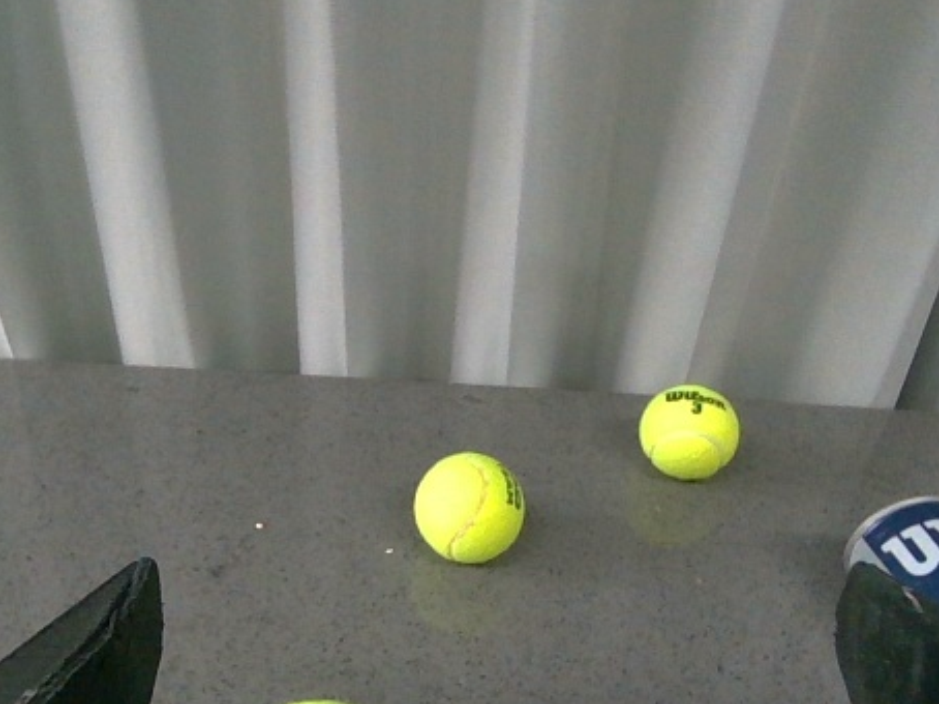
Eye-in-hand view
How far must the jaws travel forward to reach the level of the can?
Answer: 25.9 cm.
Work out how far left or right the can is from the claw.
Answer: 25.5 cm to the right.
